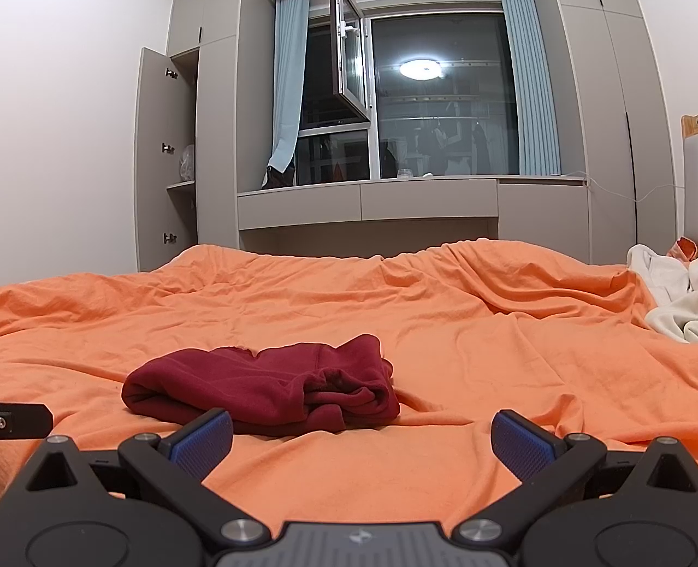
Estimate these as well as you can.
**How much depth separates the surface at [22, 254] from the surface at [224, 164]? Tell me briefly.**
2.5 feet, approximately.

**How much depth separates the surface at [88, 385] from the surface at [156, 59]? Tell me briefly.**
5.6 feet, approximately.

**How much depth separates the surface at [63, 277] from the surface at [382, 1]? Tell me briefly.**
4.8 feet, approximately.

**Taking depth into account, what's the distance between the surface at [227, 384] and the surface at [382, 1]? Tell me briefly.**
About 9.6 feet.

